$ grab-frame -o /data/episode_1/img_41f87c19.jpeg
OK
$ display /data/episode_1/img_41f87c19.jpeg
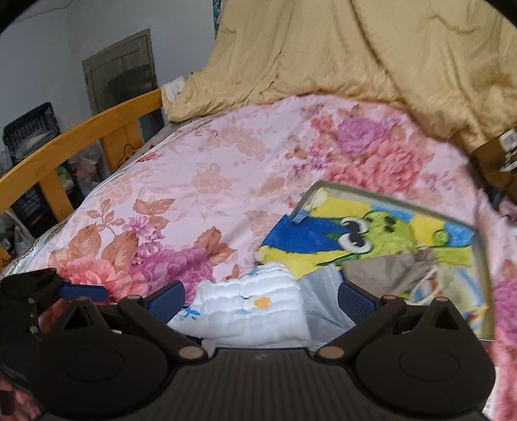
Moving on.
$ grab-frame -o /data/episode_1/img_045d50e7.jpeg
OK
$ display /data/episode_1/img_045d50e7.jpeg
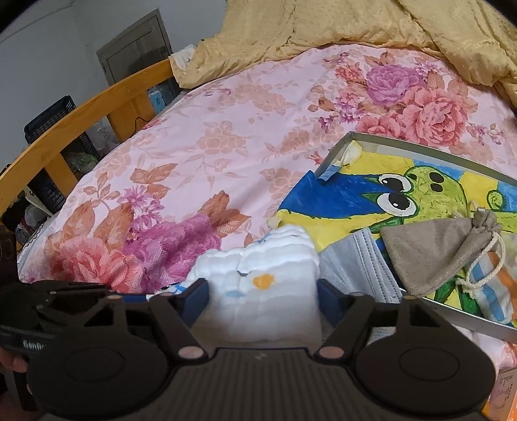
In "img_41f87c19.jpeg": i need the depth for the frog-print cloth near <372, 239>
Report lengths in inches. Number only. 14.5
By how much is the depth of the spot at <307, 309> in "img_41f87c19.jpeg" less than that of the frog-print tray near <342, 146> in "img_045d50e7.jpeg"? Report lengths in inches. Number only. 4.7
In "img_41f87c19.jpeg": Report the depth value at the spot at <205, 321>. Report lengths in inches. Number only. 7.6
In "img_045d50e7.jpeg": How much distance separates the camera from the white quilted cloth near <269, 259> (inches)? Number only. 6.0
